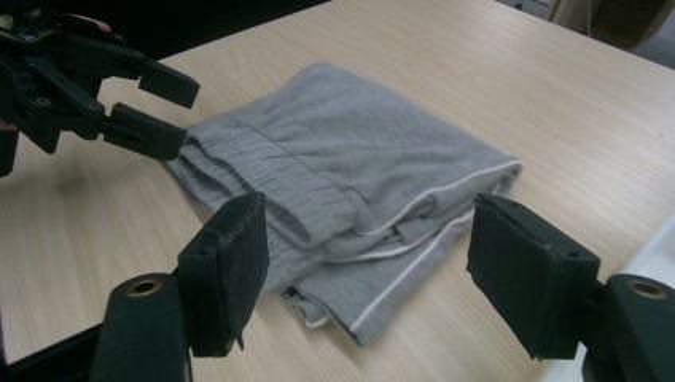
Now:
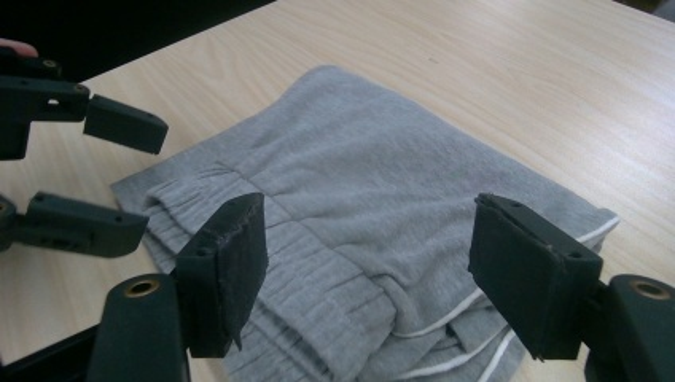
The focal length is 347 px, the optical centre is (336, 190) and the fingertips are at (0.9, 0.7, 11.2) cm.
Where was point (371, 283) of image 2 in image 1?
[340, 192]
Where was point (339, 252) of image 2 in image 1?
[320, 175]
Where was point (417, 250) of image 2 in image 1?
[376, 177]
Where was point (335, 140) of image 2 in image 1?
[323, 109]
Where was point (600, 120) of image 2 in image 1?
[530, 107]
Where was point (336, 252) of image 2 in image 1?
[318, 175]
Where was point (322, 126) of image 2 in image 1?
[314, 100]
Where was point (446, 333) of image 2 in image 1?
[393, 233]
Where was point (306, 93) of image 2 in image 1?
[304, 80]
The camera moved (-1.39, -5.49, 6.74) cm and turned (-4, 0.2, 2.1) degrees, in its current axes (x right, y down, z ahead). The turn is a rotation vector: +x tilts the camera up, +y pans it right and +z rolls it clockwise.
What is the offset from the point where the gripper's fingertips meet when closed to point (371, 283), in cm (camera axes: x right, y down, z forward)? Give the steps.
Match in image 1: (340, 192)
Lens distortion: small
Corrected for the turn = (340, 192) rotated by (4, -0.2, -2.1) degrees = (338, 168)
Parallax in y = 168 - 283 = -115 px
Pixels from centre = 168 - 190 = -22 px
Depth = (focal length · move down - pixels from centre · move ahead) / parallax = (347 · (-5.49) - (-22) · 6.74) / (-115) = (-1905.03 - (-148.28)) / (-115) = -1756.75 / (-115) = 15.3 cm
Right of the camera = (x - centre x) · depth / focal length = (371 - 336) · 15.3 / 347 = 1.5 cm
Down from the camera = (y - centre y) · depth / focal length = (283 - 190) · 15.3 / 347 = 4.1 cm
Offset = (right, down, depth) - fingertips = (1.5, 4.1, 15.3) - (0.9, 0.7, 11.2) = (0.6, 3.4, 4.1) cm
Between the fingers? no
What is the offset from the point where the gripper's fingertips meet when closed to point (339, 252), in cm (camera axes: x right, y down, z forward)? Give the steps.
Match in image 1: (320, 175)
Lens distortion: small
Corrected for the turn = (320, 175) rotated by (4, -0.2, -2.1) degrees = (318, 151)
Parallax in y = 151 - 252 = -101 px
Pixels from centre = 151 - 190 = -39 px
Depth = (focal length · move down - pixels from centre · move ahead) / parallax = (347 · (-5.49) - (-39) · 6.74) / (-101) = (-1905.03 - (-262.86)) / (-101) = -1642.17 / (-101) = 16.3 cm
Right of the camera = (x - centre x) · depth / focal length = (339 - 336) · 16.3 / 347 = 0.1 cm
Down from the camera = (y - centre y) · depth / focal length = (252 - 190) · 16.3 / 347 = 2.9 cm
Offset = (right, down, depth) - fingertips = (0.1, 2.9, 16.3) - (0.9, 0.7, 11.2) = (-0.8, 2.2, 5.1) cm
Between the fingers? no
